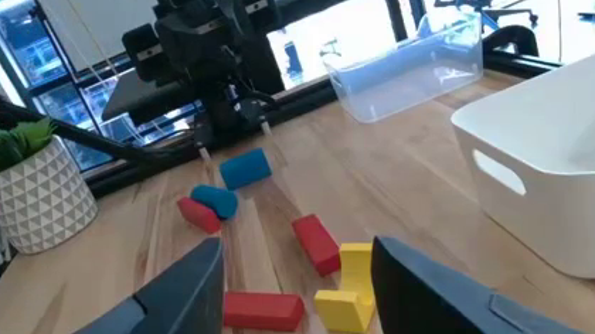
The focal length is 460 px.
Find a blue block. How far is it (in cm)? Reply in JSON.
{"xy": [211, 196], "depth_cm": 52.9}
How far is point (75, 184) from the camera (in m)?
0.66
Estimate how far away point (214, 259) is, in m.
0.09
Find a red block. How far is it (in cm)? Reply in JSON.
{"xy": [255, 310], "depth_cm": 34.7}
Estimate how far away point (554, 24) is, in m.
3.38
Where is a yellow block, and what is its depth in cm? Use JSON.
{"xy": [346, 314], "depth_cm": 30.4}
